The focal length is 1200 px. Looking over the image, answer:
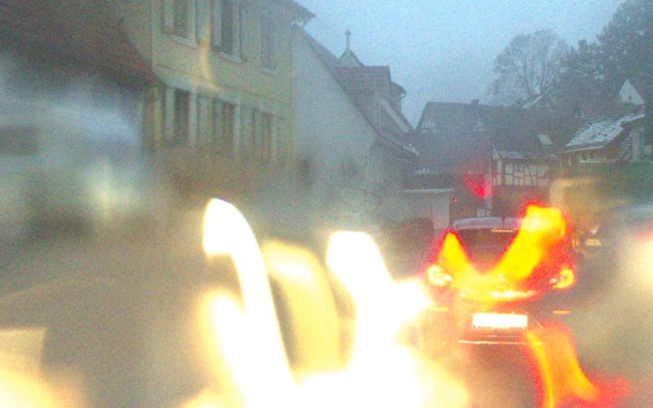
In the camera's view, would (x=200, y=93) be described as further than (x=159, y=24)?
Yes

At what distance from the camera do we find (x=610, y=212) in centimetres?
2152

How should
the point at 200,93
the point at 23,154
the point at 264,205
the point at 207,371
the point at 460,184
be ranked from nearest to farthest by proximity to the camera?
the point at 207,371 < the point at 23,154 < the point at 200,93 < the point at 264,205 < the point at 460,184

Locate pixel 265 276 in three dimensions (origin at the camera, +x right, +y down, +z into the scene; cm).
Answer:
(-65, 75, 1321)

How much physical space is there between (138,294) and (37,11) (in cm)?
1090

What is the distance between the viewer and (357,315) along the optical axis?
1354cm

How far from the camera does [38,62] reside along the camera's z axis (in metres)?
25.0

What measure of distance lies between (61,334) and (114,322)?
1.78 m

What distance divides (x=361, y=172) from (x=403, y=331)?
44785 millimetres

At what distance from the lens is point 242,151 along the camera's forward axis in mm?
35150

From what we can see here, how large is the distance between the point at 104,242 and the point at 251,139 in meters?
19.3

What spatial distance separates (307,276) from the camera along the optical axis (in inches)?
520

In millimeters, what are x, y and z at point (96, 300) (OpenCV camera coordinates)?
(-3016, 1222, 16362)

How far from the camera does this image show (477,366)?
37.6ft

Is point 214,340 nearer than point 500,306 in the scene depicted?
No

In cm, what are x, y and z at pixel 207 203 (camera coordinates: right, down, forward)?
(-317, -1, 3293)

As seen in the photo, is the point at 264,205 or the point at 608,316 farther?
the point at 264,205

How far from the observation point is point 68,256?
16.4 metres

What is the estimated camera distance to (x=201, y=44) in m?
32.5

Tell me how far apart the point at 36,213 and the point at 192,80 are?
15919 millimetres

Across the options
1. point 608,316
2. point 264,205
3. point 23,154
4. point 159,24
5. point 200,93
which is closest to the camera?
point 608,316

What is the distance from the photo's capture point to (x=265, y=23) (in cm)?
3722

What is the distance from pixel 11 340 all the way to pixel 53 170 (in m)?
2.62
